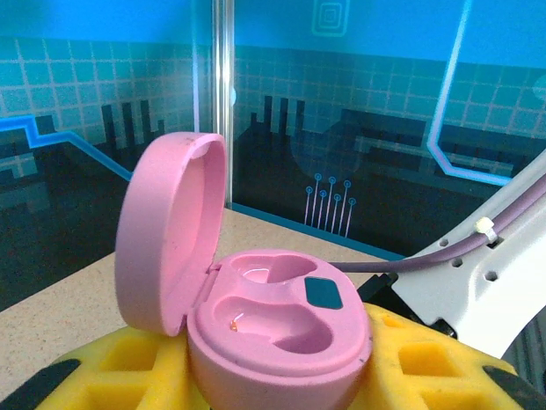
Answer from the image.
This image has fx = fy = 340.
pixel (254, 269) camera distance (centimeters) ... 10
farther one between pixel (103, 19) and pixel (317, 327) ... pixel (103, 19)
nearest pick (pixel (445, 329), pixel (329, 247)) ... pixel (445, 329)
